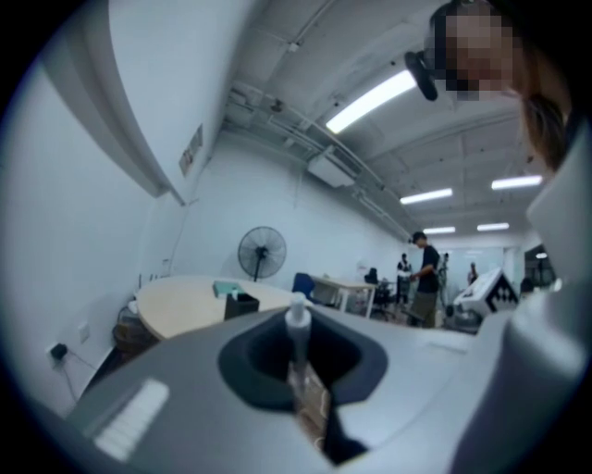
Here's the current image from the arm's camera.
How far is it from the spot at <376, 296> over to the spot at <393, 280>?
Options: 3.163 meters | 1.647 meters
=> 3.163 meters
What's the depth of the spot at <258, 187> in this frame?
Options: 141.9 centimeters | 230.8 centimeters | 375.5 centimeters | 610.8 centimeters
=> 230.8 centimeters
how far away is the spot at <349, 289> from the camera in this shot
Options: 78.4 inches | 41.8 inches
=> 78.4 inches
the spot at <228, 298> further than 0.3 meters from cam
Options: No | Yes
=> Yes
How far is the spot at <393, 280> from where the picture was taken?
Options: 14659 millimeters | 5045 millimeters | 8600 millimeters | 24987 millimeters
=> 5045 millimeters
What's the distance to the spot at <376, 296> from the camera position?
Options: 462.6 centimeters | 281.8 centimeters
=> 281.8 centimeters
